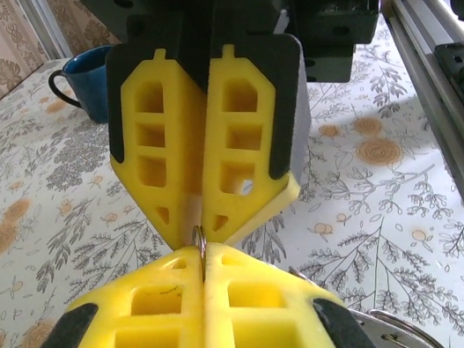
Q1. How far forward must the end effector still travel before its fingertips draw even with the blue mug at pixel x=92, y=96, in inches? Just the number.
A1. 14.8

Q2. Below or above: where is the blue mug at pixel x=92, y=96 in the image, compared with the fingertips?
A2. above

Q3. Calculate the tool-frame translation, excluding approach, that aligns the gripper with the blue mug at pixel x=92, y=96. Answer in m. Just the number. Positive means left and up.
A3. 0.147, -0.083

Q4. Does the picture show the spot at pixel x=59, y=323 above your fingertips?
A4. no

